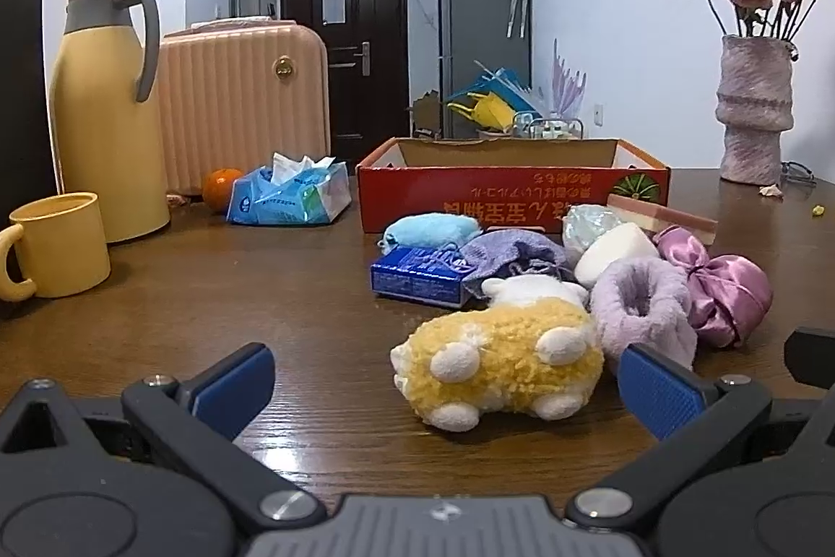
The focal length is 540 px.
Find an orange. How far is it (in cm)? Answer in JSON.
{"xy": [219, 184], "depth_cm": 63.1}
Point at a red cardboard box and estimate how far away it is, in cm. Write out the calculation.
Location: (508, 180)
Endpoints: (358, 185), (668, 185)
Span in the image = 668 − 358 = 310 px
Real span ≈ 31.8 cm
Distance from the camera = focal length × real span ÷ span in the image = 540 × 31.8 ÷ 310 = 55.4 cm
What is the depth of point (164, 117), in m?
0.664
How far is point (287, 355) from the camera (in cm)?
32.2
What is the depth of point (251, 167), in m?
0.701
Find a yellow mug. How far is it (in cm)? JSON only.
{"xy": [59, 236], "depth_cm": 37.8}
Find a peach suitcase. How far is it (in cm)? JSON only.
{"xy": [240, 86], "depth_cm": 66.9}
